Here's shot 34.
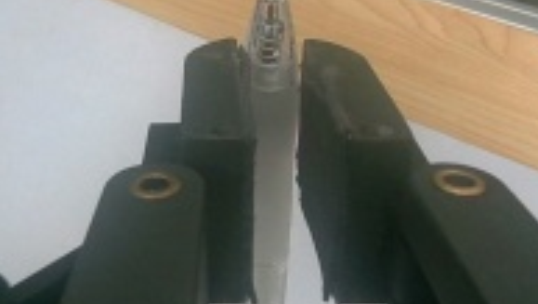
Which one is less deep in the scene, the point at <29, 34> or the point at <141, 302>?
I'd say the point at <141, 302>.
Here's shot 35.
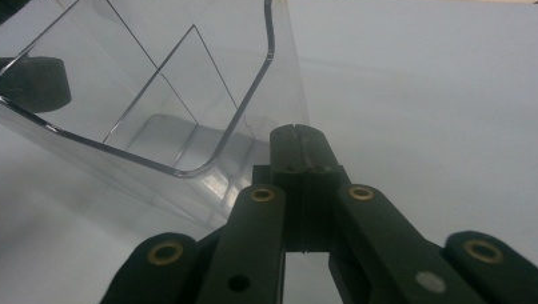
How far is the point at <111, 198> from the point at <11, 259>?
I'd say 6.7 centimetres.
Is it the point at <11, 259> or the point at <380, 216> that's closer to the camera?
That would be the point at <380, 216>.
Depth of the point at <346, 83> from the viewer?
Roughly 18.7 centimetres from the viewpoint.
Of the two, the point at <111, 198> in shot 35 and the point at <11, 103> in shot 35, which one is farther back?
The point at <111, 198> in shot 35, by depth.
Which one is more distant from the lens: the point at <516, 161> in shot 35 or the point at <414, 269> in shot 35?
the point at <516, 161> in shot 35
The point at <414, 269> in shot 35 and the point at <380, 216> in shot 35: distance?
Estimated: 1.6 centimetres.
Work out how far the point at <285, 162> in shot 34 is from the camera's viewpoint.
9.5 centimetres from the camera.
